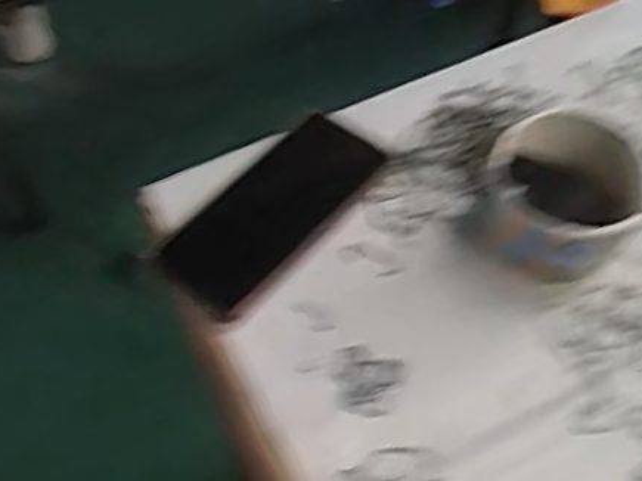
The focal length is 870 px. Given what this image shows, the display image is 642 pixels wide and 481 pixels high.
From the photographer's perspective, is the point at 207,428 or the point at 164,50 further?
the point at 164,50

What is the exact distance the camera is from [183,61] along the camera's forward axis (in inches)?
68.68

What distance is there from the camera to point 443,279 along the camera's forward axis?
1.824ft

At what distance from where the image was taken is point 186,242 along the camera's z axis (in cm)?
55.7

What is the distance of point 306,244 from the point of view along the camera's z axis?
563mm

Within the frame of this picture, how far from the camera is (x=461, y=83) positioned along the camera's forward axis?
0.641 meters

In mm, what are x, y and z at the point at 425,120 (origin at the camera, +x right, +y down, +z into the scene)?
(76, -87, 623)

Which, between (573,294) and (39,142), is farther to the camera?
(39,142)

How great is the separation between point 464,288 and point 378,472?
132 millimetres

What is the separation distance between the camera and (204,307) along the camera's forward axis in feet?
1.784

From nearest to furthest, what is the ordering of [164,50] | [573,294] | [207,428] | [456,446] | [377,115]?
[456,446] < [573,294] < [377,115] < [207,428] < [164,50]

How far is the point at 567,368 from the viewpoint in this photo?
521 mm

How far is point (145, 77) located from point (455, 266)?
1283 mm

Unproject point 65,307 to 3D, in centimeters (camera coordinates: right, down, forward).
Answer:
(-45.8, 12.1, 157.1)

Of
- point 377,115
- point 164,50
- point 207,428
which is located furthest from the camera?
point 164,50

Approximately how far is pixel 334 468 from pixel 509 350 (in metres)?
0.130

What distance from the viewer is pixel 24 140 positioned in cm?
156.6

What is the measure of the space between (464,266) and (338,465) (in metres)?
0.154

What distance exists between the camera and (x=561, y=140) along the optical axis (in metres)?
0.517

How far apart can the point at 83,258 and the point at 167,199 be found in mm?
1033

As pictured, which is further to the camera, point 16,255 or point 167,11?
point 167,11

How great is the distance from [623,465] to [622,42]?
0.336 m

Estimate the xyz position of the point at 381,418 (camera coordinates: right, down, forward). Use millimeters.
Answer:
(35, 104, 506)
